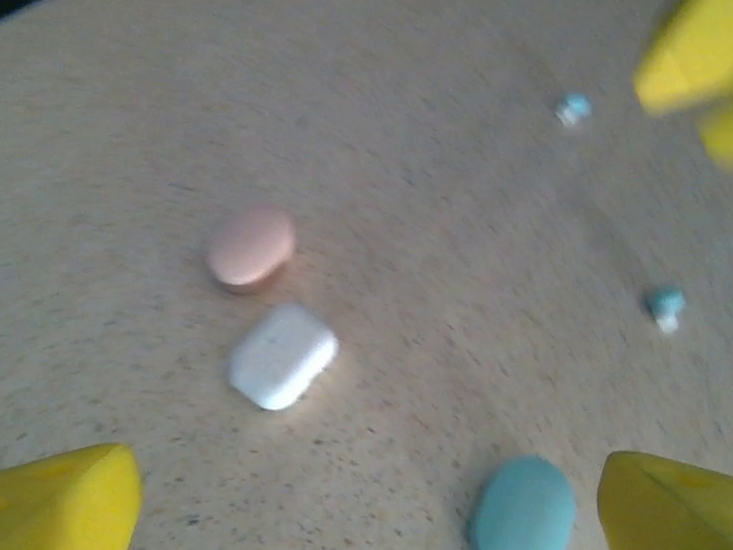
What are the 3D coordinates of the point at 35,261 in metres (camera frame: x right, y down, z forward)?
(-0.210, -0.008, 0.327)

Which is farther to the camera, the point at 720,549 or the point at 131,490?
the point at 131,490

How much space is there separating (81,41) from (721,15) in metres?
0.461

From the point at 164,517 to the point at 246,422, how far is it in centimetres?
6.0

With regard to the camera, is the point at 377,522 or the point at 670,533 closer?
the point at 670,533

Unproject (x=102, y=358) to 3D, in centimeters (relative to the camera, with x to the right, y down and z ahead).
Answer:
(-15.1, 4.8, 29.6)

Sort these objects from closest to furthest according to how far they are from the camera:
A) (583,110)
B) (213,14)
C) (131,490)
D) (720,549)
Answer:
(720,549) → (131,490) → (583,110) → (213,14)

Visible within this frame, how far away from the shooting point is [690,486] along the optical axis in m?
0.073

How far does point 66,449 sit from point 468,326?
0.233m

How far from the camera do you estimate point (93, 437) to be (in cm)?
27.2

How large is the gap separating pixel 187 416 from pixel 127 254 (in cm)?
11.8

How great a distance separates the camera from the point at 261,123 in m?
0.403

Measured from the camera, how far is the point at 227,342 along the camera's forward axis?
0.306 meters

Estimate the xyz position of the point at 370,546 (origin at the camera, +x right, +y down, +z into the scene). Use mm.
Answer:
(2, 133, 252)

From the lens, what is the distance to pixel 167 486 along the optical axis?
0.262 meters

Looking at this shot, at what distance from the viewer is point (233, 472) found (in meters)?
0.267

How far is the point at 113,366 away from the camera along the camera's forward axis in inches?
11.56

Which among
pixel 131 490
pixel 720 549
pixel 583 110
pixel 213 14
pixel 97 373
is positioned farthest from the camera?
pixel 213 14

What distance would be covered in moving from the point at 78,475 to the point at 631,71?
1.694 feet

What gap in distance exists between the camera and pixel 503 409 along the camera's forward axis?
0.962 ft

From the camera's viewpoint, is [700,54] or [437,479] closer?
[700,54]

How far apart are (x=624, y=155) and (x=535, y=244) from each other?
122 mm

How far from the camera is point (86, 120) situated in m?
0.395
